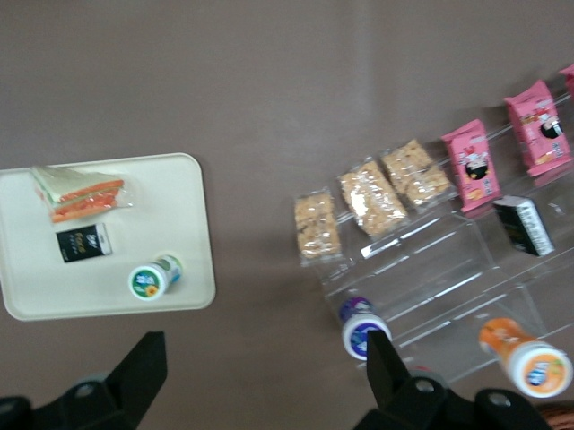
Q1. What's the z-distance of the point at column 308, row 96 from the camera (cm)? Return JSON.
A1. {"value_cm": 56}

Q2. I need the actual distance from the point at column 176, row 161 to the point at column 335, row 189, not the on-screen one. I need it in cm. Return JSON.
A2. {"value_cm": 27}

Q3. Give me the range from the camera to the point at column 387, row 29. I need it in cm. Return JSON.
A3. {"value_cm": 54}

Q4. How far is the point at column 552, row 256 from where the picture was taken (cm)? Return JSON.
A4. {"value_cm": 56}

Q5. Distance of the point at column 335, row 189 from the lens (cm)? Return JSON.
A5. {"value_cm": 57}

